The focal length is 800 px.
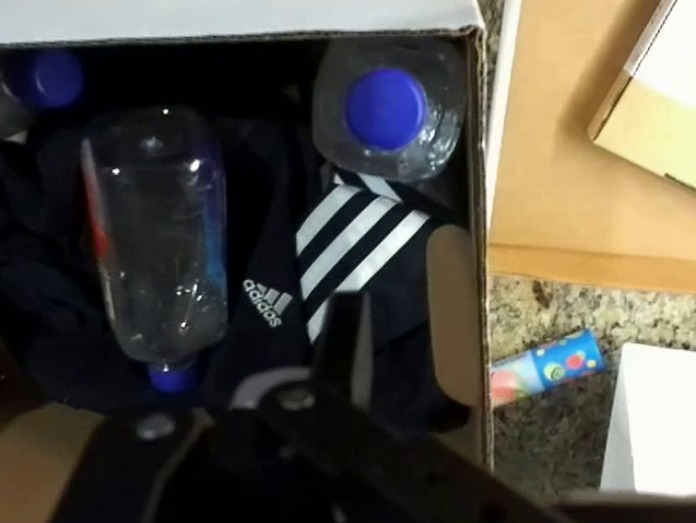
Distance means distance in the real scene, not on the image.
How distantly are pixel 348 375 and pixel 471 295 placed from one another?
0.263 m

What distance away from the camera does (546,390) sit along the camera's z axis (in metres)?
0.664

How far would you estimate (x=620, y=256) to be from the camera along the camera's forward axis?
603mm

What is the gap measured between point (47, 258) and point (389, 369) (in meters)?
0.223

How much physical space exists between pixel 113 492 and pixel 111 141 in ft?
1.094

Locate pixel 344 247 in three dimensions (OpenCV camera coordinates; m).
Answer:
(-0.001, -0.008, 0.442)

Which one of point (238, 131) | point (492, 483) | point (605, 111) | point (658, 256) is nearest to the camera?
point (492, 483)

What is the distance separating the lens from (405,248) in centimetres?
43.3

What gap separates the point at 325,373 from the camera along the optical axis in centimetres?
12.7

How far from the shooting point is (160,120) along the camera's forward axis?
417 millimetres

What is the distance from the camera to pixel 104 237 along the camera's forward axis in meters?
0.428

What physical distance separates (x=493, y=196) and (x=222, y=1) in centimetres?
26.3

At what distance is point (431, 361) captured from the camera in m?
0.449

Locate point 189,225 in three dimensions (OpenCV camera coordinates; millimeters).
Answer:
(-80, -18, 422)

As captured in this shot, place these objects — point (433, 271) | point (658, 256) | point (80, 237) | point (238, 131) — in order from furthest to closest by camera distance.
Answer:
1. point (658, 256)
2. point (80, 237)
3. point (238, 131)
4. point (433, 271)

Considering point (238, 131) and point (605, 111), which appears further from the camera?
point (605, 111)

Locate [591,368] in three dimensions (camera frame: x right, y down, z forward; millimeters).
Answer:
(192, 84, 616)

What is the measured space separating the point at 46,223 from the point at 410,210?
0.215 m

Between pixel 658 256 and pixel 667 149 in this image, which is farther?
pixel 658 256

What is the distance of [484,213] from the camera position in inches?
12.85

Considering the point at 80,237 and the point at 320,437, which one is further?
the point at 80,237

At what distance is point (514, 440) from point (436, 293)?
0.329 m

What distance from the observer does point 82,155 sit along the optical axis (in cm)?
42.2
